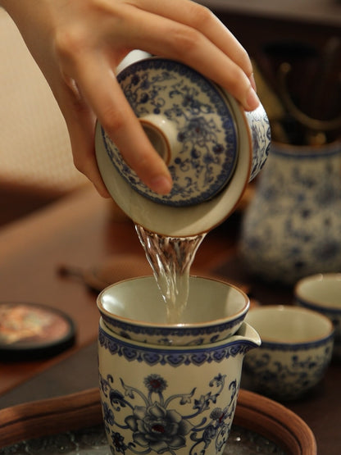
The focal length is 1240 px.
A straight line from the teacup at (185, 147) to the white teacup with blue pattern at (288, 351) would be 0.177 m long.
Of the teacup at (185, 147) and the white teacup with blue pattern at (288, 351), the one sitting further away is the white teacup with blue pattern.
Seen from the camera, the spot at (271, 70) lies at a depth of 0.933 m.
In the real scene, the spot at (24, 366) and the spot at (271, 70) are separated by 0.303 m, point to point.
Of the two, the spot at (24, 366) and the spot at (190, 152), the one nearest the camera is the spot at (190, 152).
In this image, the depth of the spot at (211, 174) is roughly 0.632 m.
